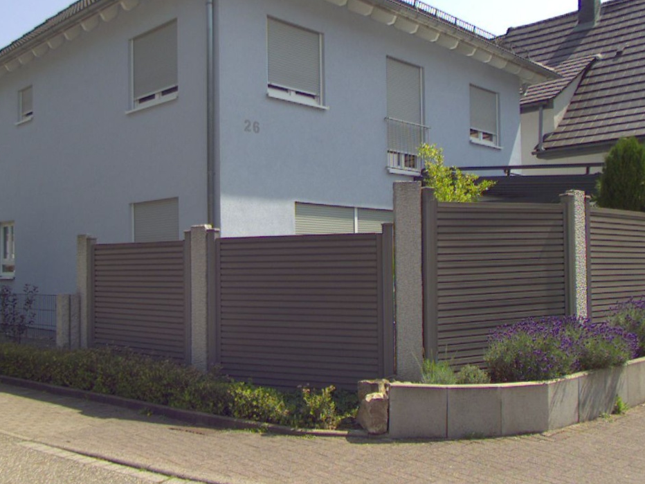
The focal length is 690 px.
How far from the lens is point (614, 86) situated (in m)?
21.5

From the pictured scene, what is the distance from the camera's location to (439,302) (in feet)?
22.6

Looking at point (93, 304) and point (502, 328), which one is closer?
point (502, 328)

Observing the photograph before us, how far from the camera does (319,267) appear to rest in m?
7.09

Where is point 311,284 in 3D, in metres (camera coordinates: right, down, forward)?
(-0.13, 0.42, 7.11)

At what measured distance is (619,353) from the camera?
683 centimetres

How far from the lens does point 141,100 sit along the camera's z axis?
39.6ft

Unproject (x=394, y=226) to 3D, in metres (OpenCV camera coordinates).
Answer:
(0.68, -0.14, 6.86)

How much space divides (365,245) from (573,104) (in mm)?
16764

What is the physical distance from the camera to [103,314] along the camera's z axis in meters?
8.70

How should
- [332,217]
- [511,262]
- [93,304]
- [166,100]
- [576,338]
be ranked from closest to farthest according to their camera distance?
[576,338] < [511,262] < [93,304] < [166,100] < [332,217]

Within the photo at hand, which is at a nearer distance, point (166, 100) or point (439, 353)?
point (439, 353)

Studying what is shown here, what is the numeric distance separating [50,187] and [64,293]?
5.91 metres

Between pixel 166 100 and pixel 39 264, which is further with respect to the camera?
pixel 39 264

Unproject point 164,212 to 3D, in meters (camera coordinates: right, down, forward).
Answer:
(-2.67, -0.48, 11.33)

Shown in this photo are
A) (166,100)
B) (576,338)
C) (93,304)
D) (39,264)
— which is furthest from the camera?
(39,264)

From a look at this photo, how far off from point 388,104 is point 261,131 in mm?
3626

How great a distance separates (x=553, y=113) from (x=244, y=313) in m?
16.4

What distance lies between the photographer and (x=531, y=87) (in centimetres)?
2207

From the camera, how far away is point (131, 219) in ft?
39.2

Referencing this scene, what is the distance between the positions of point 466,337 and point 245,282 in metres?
2.30

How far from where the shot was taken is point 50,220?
13823mm

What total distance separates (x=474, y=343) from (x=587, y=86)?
56.1ft
